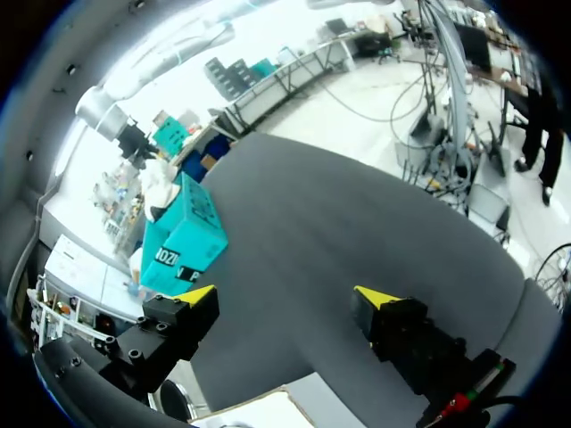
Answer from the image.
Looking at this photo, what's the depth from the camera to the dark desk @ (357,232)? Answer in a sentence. The depth of the dark desk @ (357,232) is 34 centimeters.
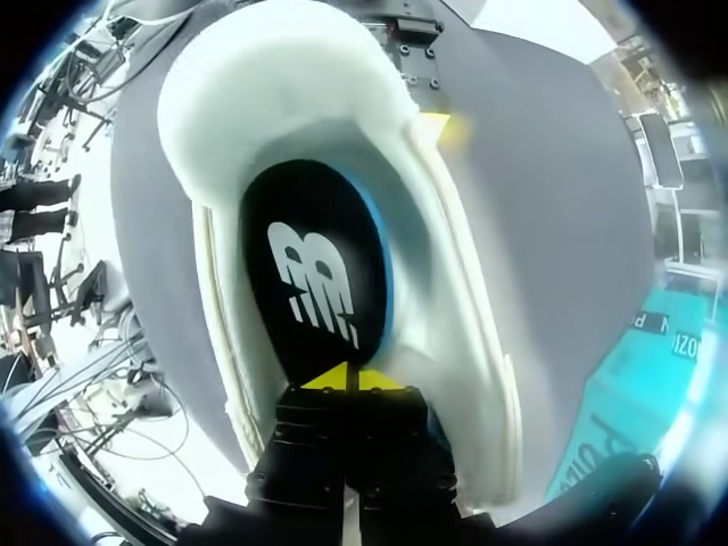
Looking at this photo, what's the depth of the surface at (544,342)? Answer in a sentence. The depth of the surface at (544,342) is 15 centimeters.
